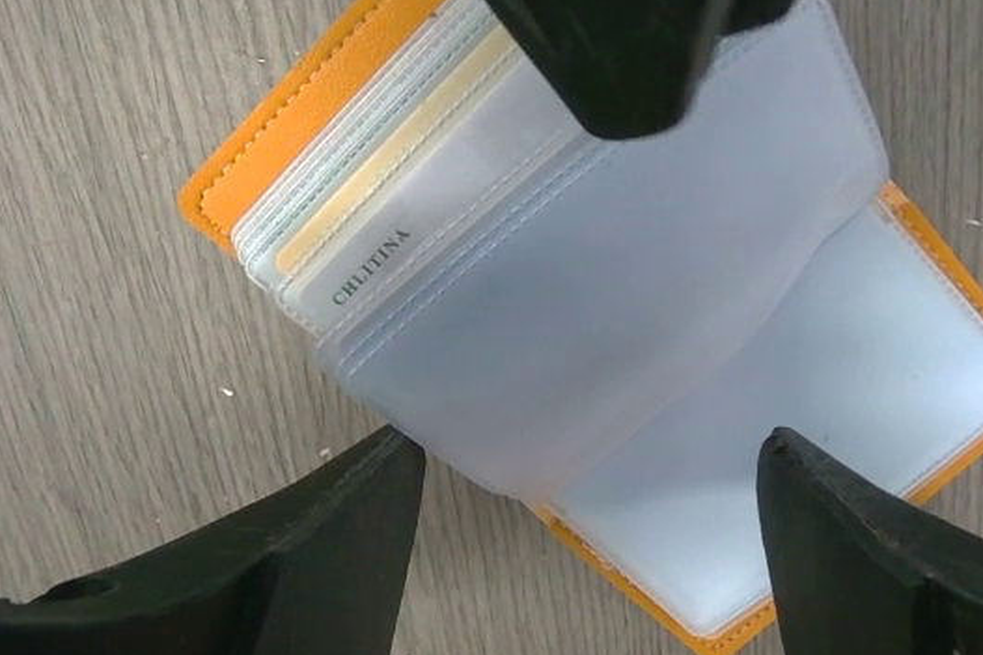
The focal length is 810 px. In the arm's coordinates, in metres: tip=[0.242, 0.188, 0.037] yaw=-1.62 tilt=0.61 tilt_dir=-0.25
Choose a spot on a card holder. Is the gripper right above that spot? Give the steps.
Card holder: pixel (595, 306)
Where the gripper would land: (583, 442)
Gap right in the picture: about 0.002 m
Gap up in the picture: about 0.027 m
Picture right, in the arm's axes = (cos(yaw), sin(yaw)) = (cos(-1.62), sin(-1.62)) = (-0.049, -0.999)
Picture up, in the arm's axes = (-sin(yaw), cos(yaw)) = (0.999, -0.049)
Move = gap right * picture right + gap up * picture up = 0.002 * (-0.049, -0.999) + 0.027 * (0.999, -0.049) = (0.027, -0.003) m
New position = tip + move = (0.242, 0.188) + (0.027, -0.003) = (0.269, 0.185) m
Length of the move = sqrt(0.027^2 + (-0.003)^2) = 0.027 m
Lined up (within 0.02 m)? 0.027 >= 0.02, so no
